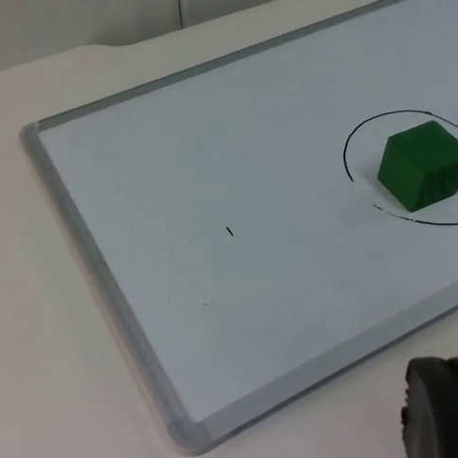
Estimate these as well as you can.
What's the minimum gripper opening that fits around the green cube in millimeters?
About 74 millimetres across.
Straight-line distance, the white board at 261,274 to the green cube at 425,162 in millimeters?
I'd say 160 millimetres.
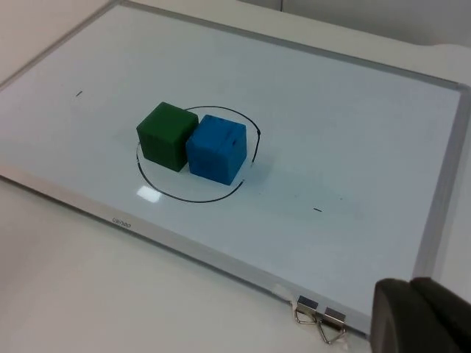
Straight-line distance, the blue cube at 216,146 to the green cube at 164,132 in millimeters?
I'd say 61 millimetres.
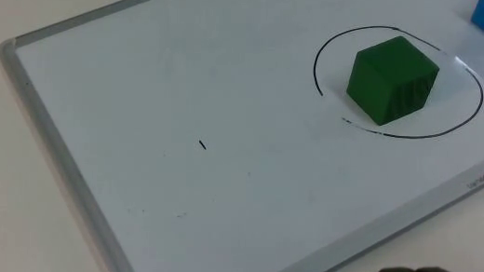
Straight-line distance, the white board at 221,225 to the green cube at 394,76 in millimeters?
I'd say 190 millimetres.
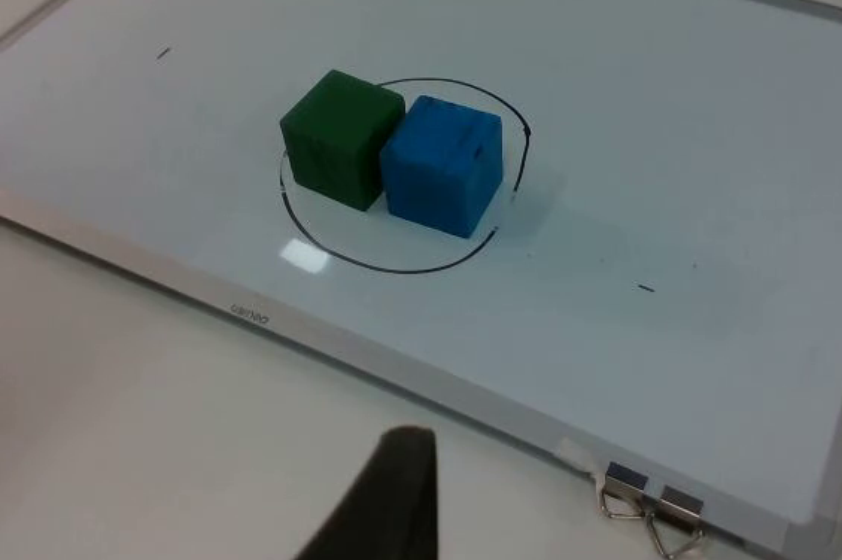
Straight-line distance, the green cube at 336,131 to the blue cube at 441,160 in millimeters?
I'd say 61 millimetres.
